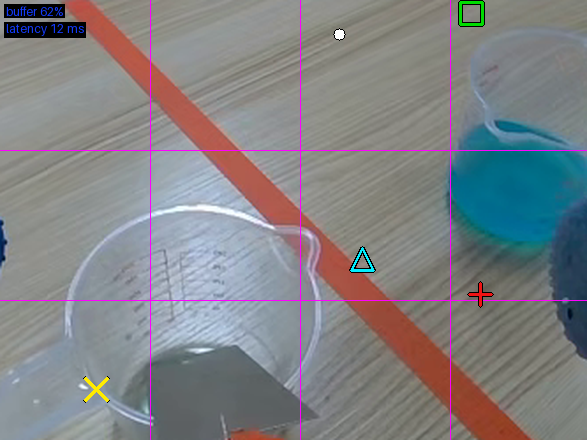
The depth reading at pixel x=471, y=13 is 21.2 in.
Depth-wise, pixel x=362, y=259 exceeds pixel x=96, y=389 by 5.5 in.
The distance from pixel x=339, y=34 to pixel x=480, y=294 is 9.1 in.
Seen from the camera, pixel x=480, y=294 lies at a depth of 14.7 in.
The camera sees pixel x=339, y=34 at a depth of 20.0 in.
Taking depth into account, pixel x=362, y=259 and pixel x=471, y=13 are 10.2 in apart.
